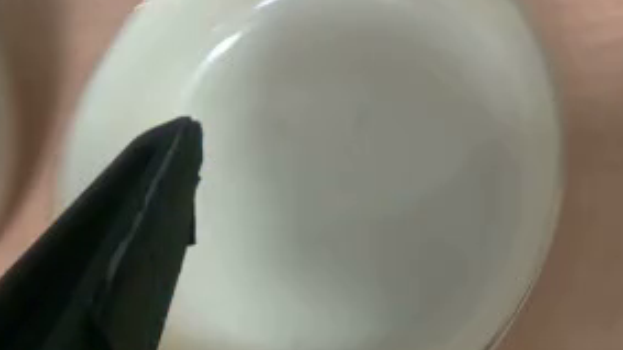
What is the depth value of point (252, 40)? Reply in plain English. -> I'd estimate 0.216 meters.
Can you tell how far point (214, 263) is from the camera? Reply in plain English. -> Its depth is about 0.207 meters.
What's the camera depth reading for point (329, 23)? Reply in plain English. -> Depth: 0.207 meters.
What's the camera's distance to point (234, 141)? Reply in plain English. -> Depth: 0.214 meters.
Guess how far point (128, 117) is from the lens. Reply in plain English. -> Maybe 0.220 meters.
